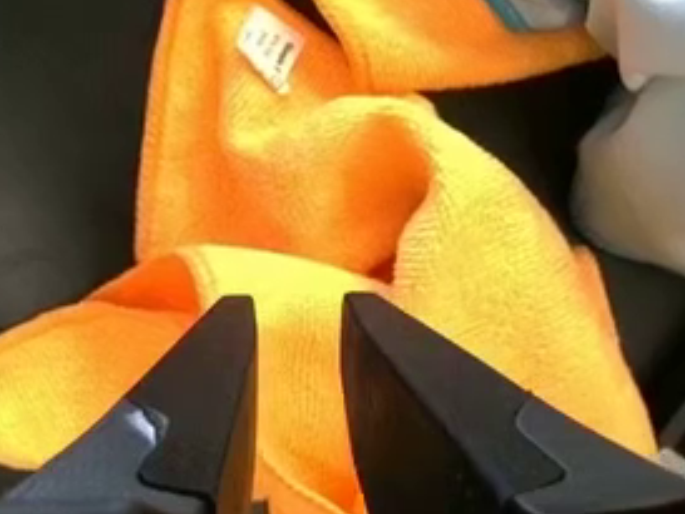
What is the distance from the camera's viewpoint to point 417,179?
0.224m

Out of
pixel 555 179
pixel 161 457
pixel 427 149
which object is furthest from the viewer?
pixel 555 179

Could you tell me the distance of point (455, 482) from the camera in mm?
72

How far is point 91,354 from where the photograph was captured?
0.825ft

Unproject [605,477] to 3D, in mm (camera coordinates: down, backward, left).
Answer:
(16, -65, -19)

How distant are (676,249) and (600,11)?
0.077 m

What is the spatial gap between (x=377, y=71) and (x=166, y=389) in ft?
0.633

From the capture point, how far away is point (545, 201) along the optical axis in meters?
0.286

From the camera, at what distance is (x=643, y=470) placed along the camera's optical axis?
2.65 inches

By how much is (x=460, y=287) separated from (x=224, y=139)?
8.2 centimetres

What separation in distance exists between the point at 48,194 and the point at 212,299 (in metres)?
0.080

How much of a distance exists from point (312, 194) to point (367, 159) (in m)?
0.018

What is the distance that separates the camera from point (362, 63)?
0.251 metres

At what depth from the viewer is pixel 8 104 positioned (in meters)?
0.246

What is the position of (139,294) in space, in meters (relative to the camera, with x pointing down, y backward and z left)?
(0.011, -0.244, 0.062)

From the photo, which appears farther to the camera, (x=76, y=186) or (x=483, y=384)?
(x=76, y=186)

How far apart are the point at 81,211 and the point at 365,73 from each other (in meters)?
0.100

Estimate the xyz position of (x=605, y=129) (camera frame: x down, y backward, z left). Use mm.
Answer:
(-40, -261, -80)

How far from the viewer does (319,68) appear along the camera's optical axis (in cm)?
25.9

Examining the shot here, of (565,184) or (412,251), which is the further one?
(565,184)

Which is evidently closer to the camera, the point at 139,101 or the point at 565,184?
the point at 139,101

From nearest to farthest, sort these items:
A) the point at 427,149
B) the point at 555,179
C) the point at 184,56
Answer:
the point at 427,149
the point at 184,56
the point at 555,179

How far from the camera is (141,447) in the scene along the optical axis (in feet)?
0.211
